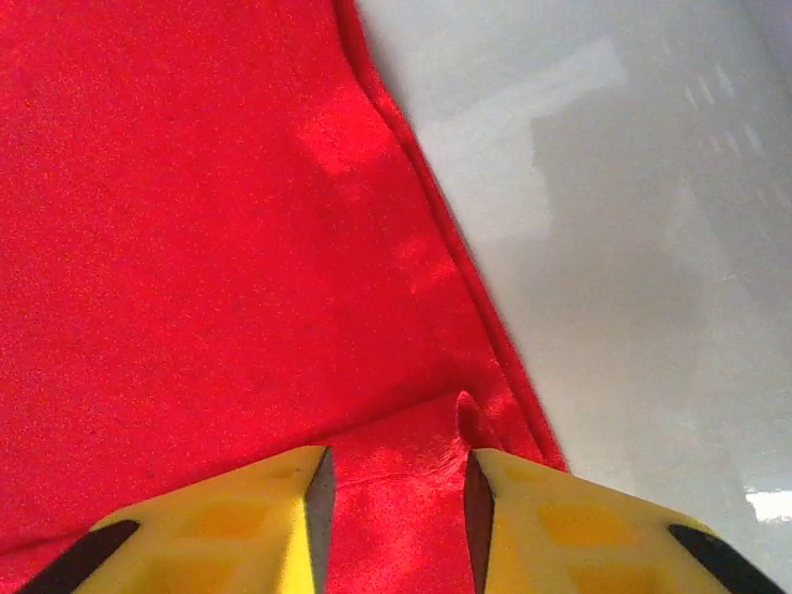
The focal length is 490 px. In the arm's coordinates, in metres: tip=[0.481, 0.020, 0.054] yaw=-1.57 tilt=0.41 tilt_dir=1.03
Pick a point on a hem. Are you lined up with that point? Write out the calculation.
Hem: at (477, 421)
Going straight down, the gripper lands at: (445, 396)
Offset right in the picture ≈ 0.008 m
Offset up in the picture ≈ -0.005 m
Picture right, in the arm's axes = (cos(yaw), sin(yaw)) = (cos(-1.57), sin(-1.57)) = (0.001, -1.000)
Picture up, in the arm's axes = (-sin(yaw), cos(yaw)) = (1.000, 0.001)
Move = offset right × picture right + offset up × picture up = 0.008 × (0.001, -1.000) + (-0.005) × (1.000, 0.001) = (-0.005, -0.008) m
Goal = tip + move = (0.481, 0.020) + (-0.005, -0.008) = (0.476, 0.012) m
Length of the move = √((-0.005)² + (-0.008)²) = 0.009 m
Lined up (within 0.02 m)? 0.009 < 0.02, so yes
